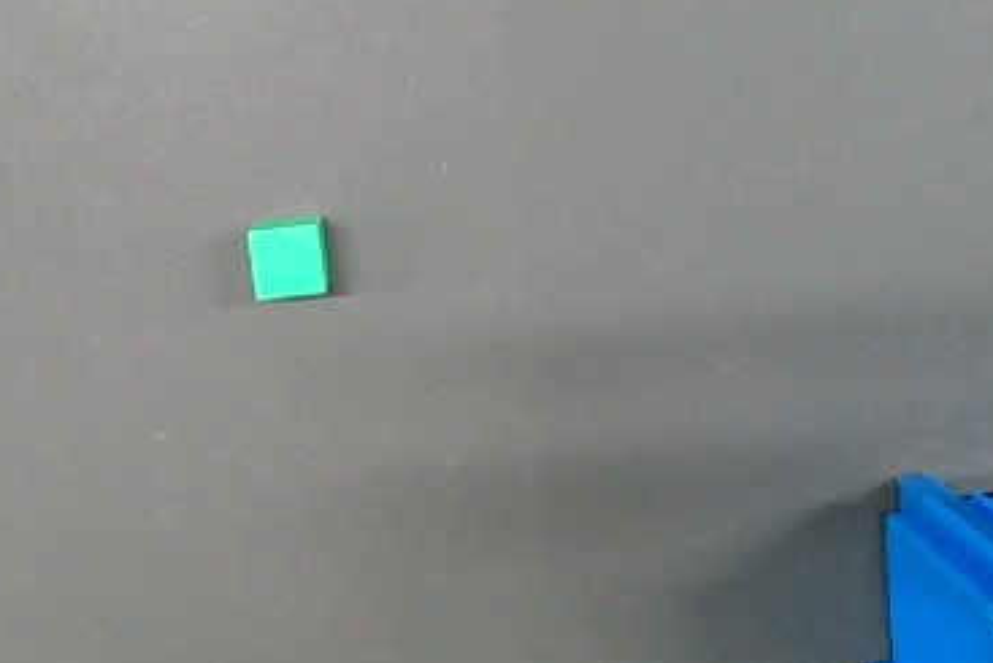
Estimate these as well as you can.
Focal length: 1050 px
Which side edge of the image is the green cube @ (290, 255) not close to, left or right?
right
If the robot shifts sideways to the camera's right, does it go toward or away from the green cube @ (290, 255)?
away from
